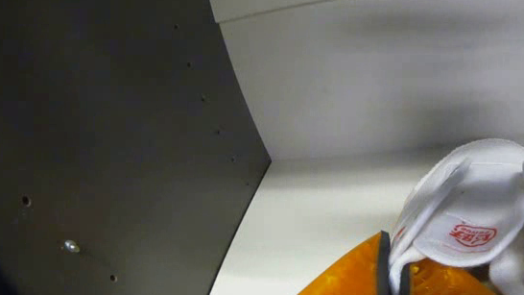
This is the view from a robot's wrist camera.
> What depth would a depth sensor at the camera report for the back wall at 425,64 (centimetres)?
20
> Depth to the spot at 138,146, please. Give it in centimetres.
18
> Would the spot at 134,93 be more than 10 cm from the camera in this shot?
yes
> Hey, which is nearer the camera, the spot at 166,19 or the spot at 295,235?
spot at 166,19
> Is the separation between the spot at 427,144 and the camera under 14 cm?
no
> What's the camera's distance to the spot at 262,205 (centimetres)?
28
> Is the spot at 239,113 less than 40 cm away from where the picture was taken?
yes
